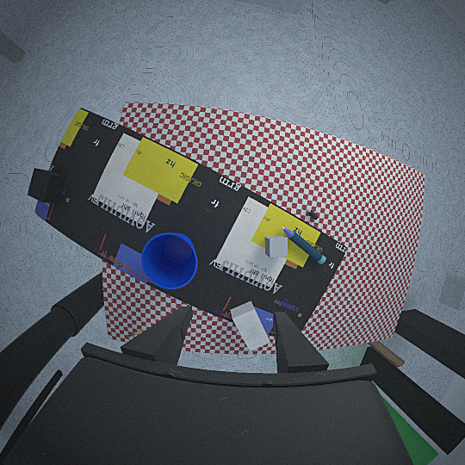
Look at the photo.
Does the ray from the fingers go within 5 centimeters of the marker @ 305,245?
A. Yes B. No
B
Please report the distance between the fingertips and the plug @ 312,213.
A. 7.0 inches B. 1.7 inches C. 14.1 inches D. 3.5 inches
C
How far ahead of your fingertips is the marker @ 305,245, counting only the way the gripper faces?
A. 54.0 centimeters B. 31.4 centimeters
B
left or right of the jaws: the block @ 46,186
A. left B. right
A
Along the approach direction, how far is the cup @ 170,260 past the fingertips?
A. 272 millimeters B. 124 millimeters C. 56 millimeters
A
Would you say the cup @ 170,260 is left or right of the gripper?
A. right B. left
B
